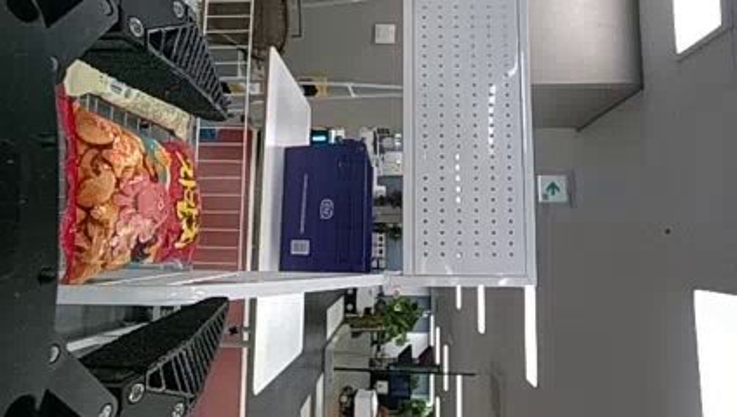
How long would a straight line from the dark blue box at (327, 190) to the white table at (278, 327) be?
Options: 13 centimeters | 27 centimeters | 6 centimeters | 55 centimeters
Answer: 55 centimeters
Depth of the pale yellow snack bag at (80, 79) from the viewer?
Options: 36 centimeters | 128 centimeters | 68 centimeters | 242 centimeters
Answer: 36 centimeters
